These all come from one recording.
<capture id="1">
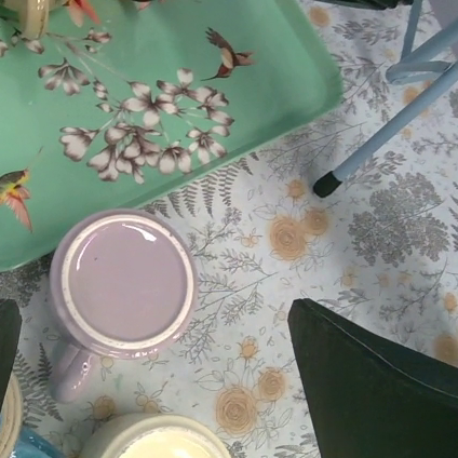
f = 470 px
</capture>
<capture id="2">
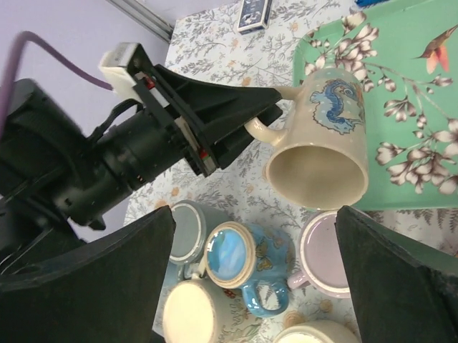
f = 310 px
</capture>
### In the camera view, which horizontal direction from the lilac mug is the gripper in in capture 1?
Right.

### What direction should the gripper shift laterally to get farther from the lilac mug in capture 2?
Left.

